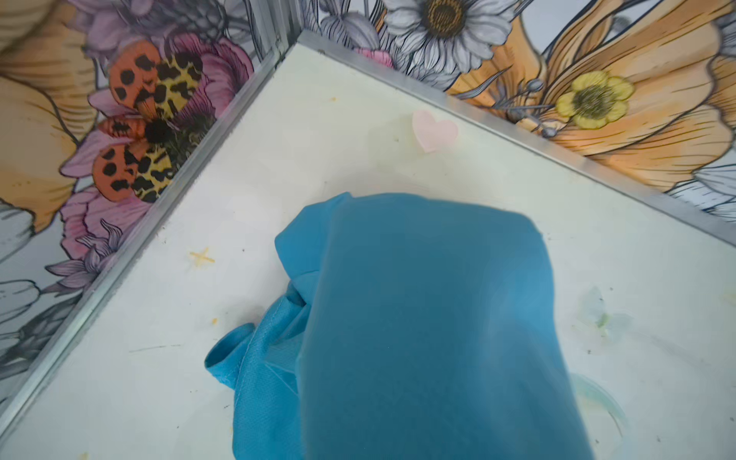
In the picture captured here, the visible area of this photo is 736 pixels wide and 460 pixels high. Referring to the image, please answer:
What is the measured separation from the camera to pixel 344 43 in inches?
13.18

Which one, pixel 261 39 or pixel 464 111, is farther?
pixel 261 39

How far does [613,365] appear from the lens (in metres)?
0.22

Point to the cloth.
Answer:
(418, 319)

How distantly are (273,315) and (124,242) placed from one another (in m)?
0.21

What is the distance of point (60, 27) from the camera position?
0.17m

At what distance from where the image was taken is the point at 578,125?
0.28 m

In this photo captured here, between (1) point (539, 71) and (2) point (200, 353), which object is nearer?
(2) point (200, 353)

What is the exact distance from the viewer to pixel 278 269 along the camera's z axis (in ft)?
0.76

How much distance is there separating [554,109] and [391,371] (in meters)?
0.33

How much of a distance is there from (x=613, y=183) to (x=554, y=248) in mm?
121

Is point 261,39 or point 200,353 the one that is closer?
point 200,353

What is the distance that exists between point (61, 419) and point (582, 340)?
1.386 ft

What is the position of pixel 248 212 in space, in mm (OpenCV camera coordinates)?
(-106, -8, 246)

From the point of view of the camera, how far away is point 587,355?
225mm

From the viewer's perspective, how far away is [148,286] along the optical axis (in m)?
0.22

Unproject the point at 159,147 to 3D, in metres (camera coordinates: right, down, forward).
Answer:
(-0.205, -0.071, 0.266)

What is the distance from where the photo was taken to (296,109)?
0.926ft
